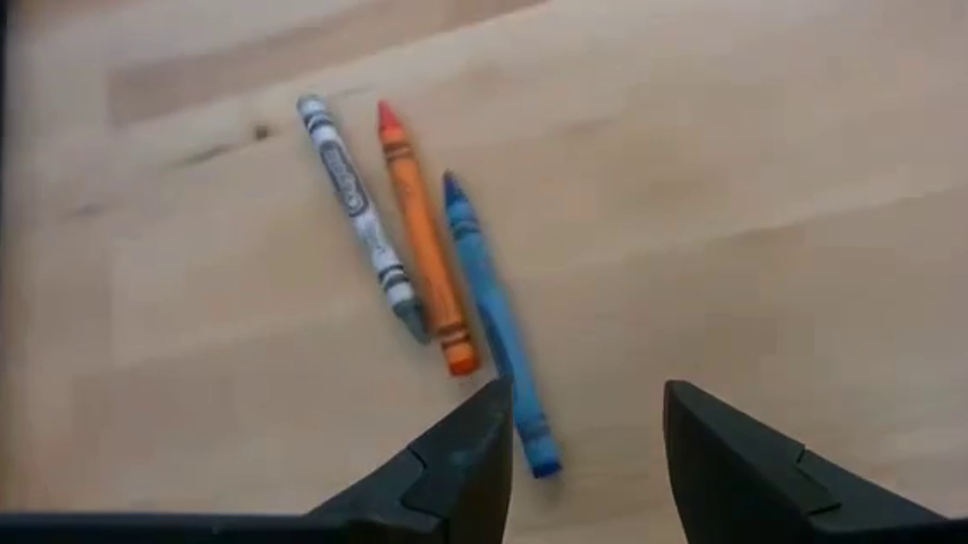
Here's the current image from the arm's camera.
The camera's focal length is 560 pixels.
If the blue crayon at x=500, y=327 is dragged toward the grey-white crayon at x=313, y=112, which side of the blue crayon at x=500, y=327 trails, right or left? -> right
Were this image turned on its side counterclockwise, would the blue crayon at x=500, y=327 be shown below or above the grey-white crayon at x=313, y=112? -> above
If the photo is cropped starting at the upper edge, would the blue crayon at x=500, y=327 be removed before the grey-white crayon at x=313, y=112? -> no
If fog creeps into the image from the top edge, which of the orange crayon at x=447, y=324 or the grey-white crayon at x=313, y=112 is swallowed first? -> the grey-white crayon
